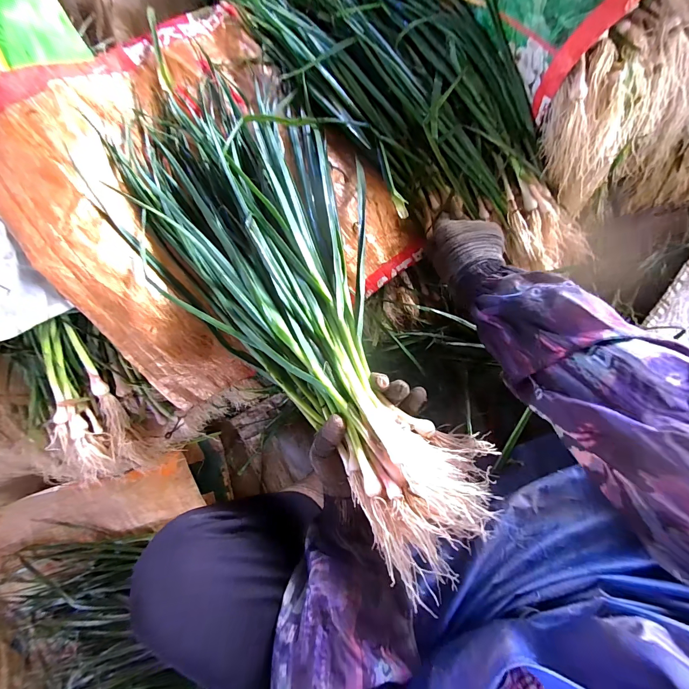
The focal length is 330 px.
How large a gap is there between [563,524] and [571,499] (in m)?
0.03

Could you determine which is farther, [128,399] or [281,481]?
[281,481]

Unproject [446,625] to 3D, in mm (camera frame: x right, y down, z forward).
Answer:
(103, 283, 334)

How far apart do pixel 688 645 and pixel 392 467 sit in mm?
280

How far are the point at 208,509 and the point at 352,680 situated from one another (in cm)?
21.6

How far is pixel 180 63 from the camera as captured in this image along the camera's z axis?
0.52m

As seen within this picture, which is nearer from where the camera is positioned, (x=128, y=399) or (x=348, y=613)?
(x=348, y=613)

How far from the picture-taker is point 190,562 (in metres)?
0.30

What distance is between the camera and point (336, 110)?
1.570ft

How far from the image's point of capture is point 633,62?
36.6 cm

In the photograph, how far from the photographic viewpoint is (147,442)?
485mm

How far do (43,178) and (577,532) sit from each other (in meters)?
0.76

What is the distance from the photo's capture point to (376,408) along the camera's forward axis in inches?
12.67

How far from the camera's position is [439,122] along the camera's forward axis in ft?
1.47

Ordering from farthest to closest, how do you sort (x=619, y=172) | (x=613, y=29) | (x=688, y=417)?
(x=619, y=172)
(x=613, y=29)
(x=688, y=417)

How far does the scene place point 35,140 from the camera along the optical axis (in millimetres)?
430

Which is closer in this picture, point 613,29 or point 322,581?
point 322,581

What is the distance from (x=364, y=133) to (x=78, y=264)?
1.363 feet

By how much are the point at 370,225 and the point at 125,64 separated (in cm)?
45.9

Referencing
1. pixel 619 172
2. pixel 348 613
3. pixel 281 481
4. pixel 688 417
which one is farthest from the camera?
pixel 281 481

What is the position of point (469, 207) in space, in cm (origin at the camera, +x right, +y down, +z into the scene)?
(17.4, -19.1, 46.2)

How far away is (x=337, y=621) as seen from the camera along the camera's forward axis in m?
0.28

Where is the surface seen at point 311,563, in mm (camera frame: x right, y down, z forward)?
(-31, 208, 315)
